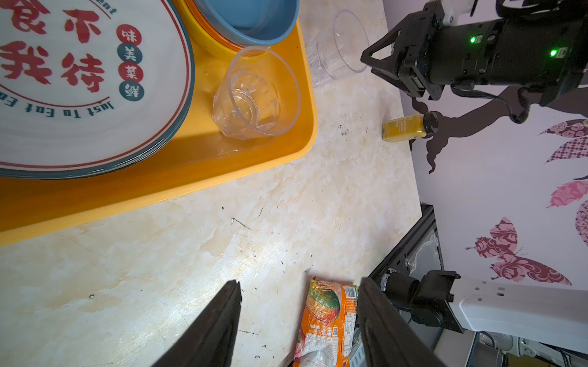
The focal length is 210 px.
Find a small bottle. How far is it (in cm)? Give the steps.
Location: (413, 126)
Edges: (408, 116), (412, 138)
Span in the image = √((412 - 408)² + (138 - 116)²) = 22 px
Physical span ≈ 4.7 cm
Distance from the camera = focal length × physical span / span in the image = 210 × 4.7 / 22 = 44.9 cm
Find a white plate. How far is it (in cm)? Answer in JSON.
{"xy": [96, 60], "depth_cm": 17.9}
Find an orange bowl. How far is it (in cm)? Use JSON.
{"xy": [223, 40], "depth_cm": 20.3}
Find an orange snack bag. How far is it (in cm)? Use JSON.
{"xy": [325, 333], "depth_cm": 31.7}
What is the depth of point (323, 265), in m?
0.371
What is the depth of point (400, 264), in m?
0.510
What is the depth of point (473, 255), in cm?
61.8
